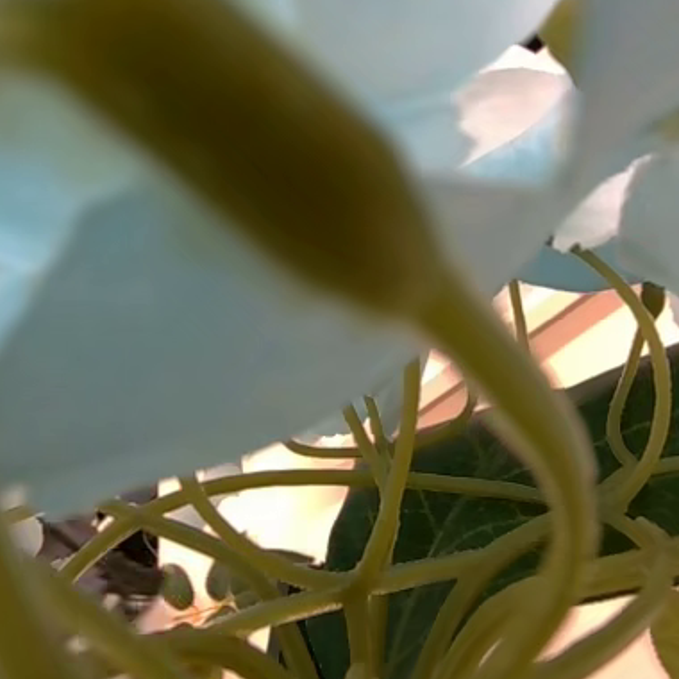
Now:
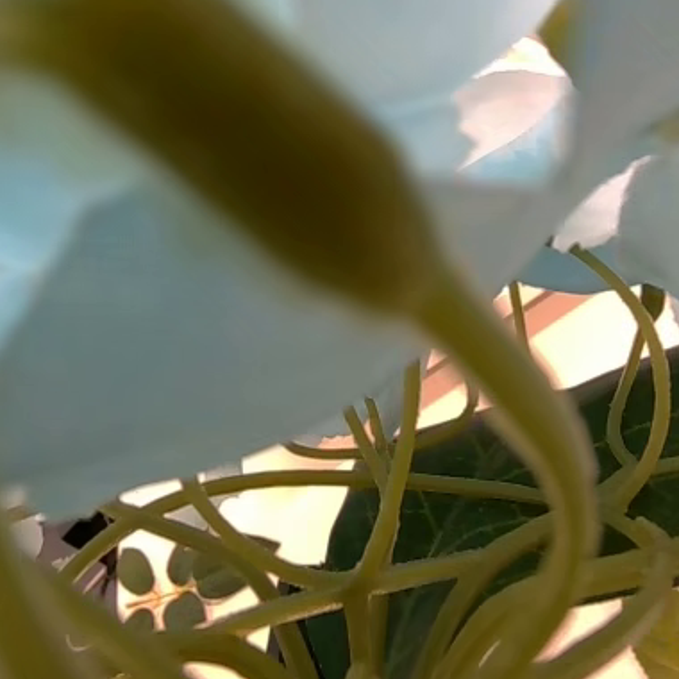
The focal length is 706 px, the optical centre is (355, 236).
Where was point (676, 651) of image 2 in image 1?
out of view
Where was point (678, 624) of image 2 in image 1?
out of view
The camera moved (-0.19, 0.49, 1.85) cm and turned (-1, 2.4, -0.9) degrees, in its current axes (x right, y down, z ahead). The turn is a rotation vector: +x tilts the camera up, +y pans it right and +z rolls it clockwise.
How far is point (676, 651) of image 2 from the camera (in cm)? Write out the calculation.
Match in image 1: out of view, so can't triangulate
Depth ≈ 33.7 cm
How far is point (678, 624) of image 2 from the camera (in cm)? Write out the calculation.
Match in image 1: out of view, so can't triangulate
Depth ≈ 33.7 cm
